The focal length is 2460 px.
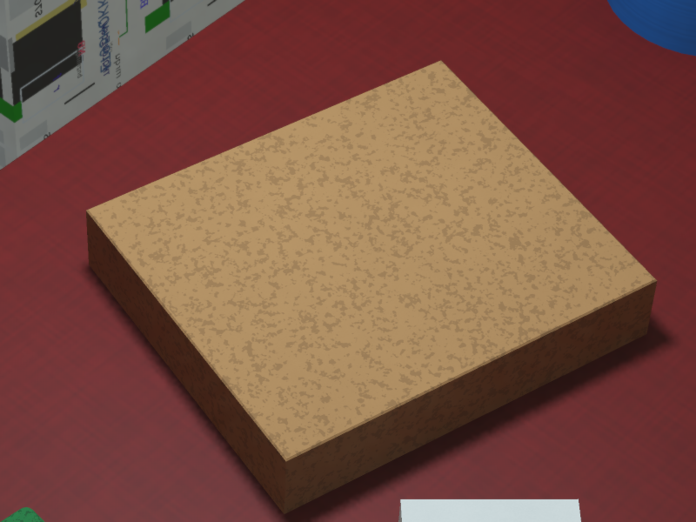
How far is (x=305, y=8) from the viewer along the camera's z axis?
1281mm

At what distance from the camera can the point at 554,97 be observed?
4.077ft

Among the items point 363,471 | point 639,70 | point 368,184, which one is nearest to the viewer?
point 363,471

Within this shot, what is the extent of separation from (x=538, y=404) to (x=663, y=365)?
6.4 centimetres

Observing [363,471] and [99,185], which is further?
[99,185]

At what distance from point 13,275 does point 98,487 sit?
13.2cm

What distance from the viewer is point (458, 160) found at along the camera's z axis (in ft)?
3.788

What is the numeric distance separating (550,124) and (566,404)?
7.13 inches

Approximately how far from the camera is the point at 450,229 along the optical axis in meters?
1.124

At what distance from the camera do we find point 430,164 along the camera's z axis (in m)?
1.152

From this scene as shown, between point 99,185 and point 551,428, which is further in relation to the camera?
point 99,185

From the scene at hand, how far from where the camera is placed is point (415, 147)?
1159 millimetres

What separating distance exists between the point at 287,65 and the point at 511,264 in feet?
0.662

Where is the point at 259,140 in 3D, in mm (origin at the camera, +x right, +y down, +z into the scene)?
(-42, -57, 1158)

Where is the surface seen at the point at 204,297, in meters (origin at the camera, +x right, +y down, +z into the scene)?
(-0.063, 0.016, 1.089)

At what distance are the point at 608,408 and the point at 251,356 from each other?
16.5 centimetres

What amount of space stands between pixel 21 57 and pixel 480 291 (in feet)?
3.833

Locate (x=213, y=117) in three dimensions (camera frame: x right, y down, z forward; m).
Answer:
(-0.067, -0.071, 1.223)

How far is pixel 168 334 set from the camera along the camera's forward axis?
1093 mm

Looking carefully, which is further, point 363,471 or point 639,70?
point 639,70

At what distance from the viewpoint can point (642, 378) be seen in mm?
1118

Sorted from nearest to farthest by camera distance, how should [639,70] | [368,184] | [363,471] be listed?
[363,471] → [368,184] → [639,70]

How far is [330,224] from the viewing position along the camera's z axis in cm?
112.3
